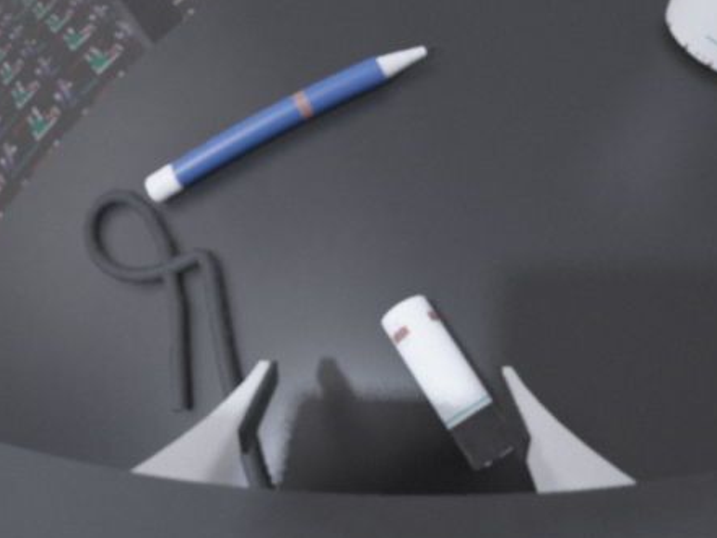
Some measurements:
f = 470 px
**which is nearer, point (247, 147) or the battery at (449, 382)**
battery at (449, 382)

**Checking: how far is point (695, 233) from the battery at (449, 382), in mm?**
102

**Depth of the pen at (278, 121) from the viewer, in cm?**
17.0

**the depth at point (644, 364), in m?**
0.124

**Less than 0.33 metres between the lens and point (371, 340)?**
yes

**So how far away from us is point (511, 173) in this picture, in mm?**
154

